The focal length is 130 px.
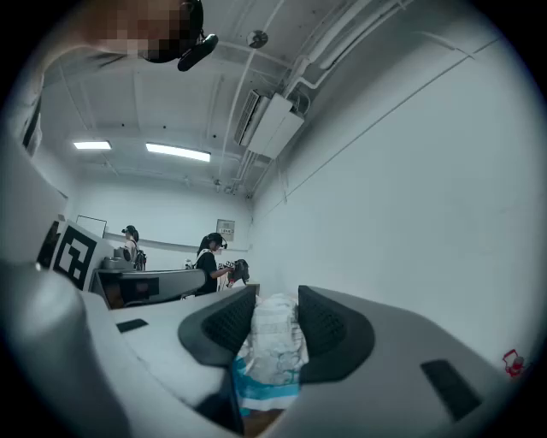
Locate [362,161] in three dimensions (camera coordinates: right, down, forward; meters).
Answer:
(0.752, -0.531, 0.939)

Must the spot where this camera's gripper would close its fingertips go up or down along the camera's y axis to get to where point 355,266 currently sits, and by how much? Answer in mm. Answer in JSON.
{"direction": "down", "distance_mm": 295}

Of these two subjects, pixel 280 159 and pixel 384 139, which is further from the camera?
pixel 280 159

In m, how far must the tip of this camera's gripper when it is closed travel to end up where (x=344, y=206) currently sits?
1.18

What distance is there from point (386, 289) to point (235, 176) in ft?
11.77

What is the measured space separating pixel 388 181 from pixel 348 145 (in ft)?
1.92

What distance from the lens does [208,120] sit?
1834 mm

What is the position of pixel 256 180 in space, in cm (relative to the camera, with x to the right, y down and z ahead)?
(-51.0, -113.5, 334.8)

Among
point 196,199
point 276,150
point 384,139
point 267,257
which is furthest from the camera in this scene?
point 196,199

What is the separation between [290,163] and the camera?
87.09 inches

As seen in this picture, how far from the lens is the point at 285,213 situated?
204.6cm

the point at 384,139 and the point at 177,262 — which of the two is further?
the point at 177,262

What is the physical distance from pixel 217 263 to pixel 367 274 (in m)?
3.26

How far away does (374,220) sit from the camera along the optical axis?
82.2 centimetres

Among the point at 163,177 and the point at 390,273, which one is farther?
the point at 163,177

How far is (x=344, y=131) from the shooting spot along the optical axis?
114.3 centimetres

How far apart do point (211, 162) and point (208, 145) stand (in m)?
0.50

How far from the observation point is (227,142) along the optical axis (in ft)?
7.69

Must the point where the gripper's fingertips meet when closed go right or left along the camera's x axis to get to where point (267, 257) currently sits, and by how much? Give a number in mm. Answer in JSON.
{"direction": "left", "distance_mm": 146}

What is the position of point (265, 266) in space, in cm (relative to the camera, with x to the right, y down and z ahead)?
(-20.9, 87.2, 249.0)

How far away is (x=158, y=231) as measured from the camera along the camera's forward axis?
2.63 m

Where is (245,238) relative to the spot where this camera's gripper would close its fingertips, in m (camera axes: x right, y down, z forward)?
(-0.841, 0.390, 3.465)

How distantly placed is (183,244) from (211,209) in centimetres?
118.8

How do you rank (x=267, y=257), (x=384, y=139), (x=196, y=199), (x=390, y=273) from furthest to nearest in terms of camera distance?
(x=196, y=199) → (x=267, y=257) → (x=384, y=139) → (x=390, y=273)

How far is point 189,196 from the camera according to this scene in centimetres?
316.2

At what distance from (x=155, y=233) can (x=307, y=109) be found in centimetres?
414.7

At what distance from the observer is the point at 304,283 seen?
4.655 feet
